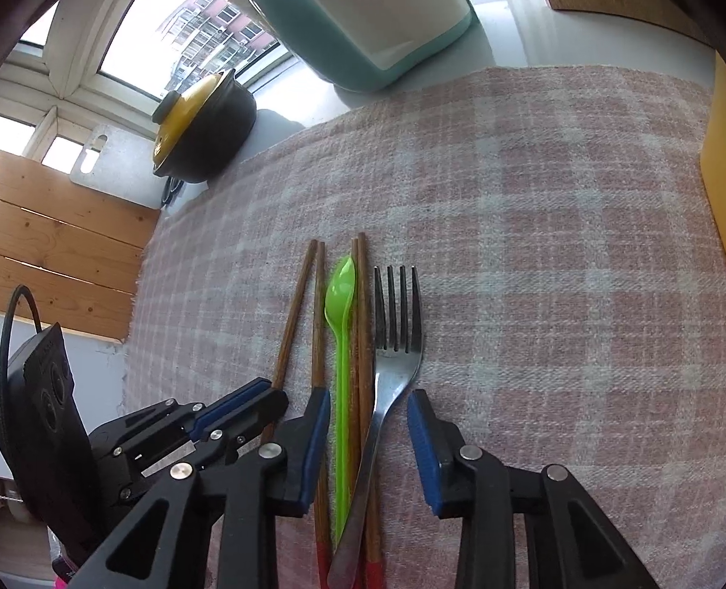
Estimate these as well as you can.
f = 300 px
Estimate the distance that separates pixel [330, 472] and the fork near [397, 349].
Approx. 0.076m.

Estimate the distance that separates pixel [332, 462] and the spoon near [339, 291].
Approx. 0.090m.

Estimate the distance that separates pixel [517, 308] and pixel [261, 269].
Approx. 0.170m.

Estimate the distance that separates pixel [262, 288] and pixel [469, 345].
Approx. 0.145m.

Out of the spoon near [339, 291] and pixel [517, 308], which is closer in?
Pixel [517, 308].

In this picture, how far from the camera is pixel [261, 269]?
Approx. 0.207m.

Is the fork near [397, 349] at less than 0.058m from the camera?
No.

